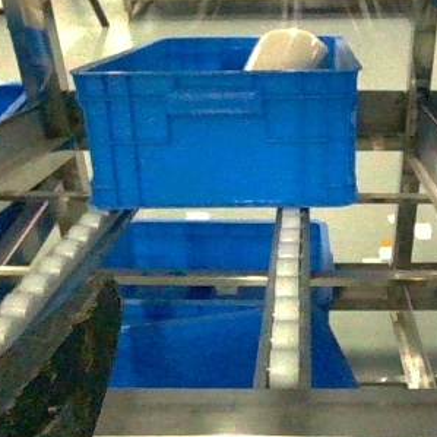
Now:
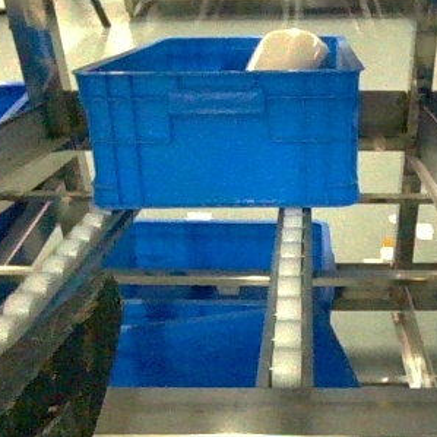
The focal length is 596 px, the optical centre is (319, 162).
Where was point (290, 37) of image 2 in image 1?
[288, 36]
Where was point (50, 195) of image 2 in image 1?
[48, 195]
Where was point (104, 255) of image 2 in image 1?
[102, 255]
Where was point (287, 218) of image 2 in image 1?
[285, 218]
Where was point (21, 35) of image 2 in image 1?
[18, 35]
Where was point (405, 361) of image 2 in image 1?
[404, 361]
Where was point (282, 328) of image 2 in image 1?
[280, 328]
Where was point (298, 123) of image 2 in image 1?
[297, 123]
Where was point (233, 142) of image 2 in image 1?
[231, 142]
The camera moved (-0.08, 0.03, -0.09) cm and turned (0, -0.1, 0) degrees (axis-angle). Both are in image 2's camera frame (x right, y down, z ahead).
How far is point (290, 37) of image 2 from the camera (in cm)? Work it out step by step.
Same point in image 1: (288, 36)
Lens distortion: small
With the camera's turn undone = (288, 36) rotated by (0, 0.1, 0) degrees = (289, 36)
Shift in x = 289 - 290 = -1 px, too small to triangulate
Depth by eye ≈ 96.1 cm
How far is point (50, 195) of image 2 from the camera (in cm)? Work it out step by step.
Same point in image 1: (48, 195)
Lens distortion: small
With the camera's turn undone = (48, 195) rotated by (0, 0.1, 0) degrees = (49, 195)
Shift in x = 49 - 50 = -1 px, too small to triangulate
Depth by eye ≈ 86.5 cm
